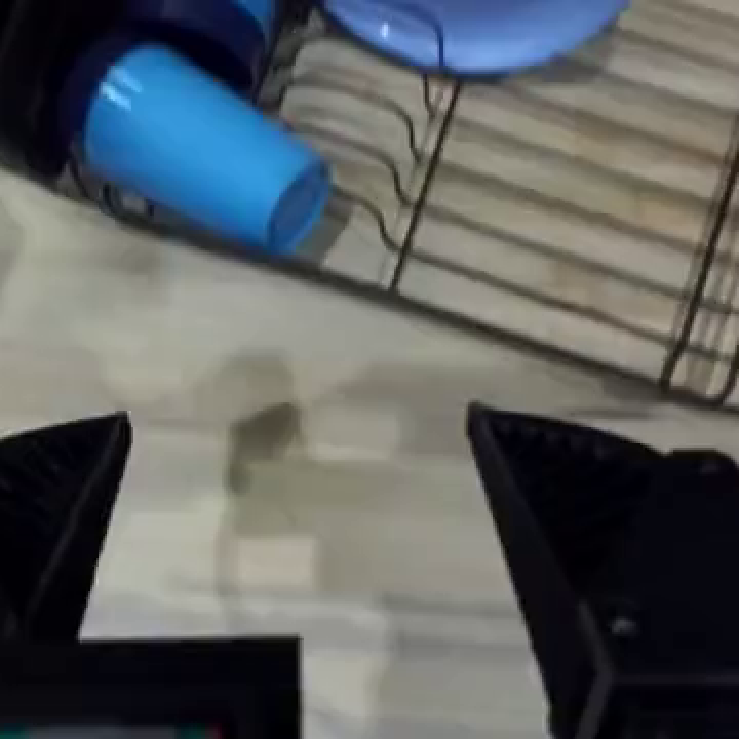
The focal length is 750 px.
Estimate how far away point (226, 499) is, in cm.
43.0
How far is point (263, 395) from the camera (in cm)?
43.5
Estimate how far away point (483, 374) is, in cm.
43.3
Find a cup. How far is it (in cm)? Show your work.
Location: (177, 140)
Opposite edges: (74, 72), (310, 229)
Apparent span = sqrt((310 - 74)^2 + (229 - 72)^2) = 283 px
True span: about 13.3 cm
Distance = focal length * true span / apparent span = 750 * 13.3 / 283 = 35.2 cm
